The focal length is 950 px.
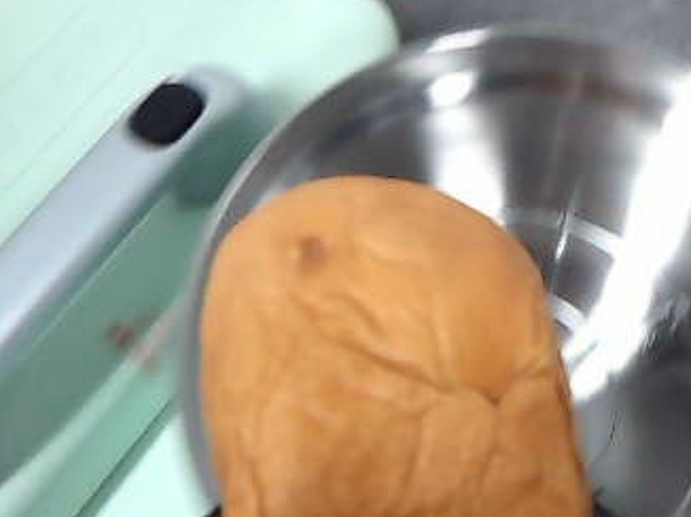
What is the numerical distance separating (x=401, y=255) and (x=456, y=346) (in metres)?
0.01

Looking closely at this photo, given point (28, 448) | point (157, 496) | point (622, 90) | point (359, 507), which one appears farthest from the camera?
point (157, 496)

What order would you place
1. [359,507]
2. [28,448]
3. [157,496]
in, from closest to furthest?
[359,507] → [28,448] → [157,496]

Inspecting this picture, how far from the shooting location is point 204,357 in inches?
4.97

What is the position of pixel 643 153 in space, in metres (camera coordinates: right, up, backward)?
(0.076, 0.027, -0.240)

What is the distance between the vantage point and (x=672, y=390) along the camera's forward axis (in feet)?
0.81

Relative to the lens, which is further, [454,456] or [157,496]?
[157,496]

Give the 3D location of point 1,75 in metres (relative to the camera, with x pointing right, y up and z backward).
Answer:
(-0.111, 0.059, -0.322)

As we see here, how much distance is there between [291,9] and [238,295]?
213 mm

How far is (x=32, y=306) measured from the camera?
0.24 metres

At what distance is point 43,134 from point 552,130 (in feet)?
0.53

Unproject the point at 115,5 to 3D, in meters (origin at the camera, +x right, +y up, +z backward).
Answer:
(-0.076, 0.084, -0.327)

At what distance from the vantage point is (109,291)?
11.00 inches

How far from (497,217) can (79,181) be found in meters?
0.11

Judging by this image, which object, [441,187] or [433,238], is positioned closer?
[433,238]

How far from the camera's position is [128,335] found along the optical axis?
0.28 metres

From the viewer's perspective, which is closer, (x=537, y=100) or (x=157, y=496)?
(x=537, y=100)

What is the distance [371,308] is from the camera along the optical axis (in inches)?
4.48

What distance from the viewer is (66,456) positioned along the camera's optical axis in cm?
27.0

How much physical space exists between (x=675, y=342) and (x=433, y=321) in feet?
0.52

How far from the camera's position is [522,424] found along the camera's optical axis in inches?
4.31

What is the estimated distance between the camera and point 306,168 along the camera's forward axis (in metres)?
0.24

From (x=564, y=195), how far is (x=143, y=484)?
15.3 cm
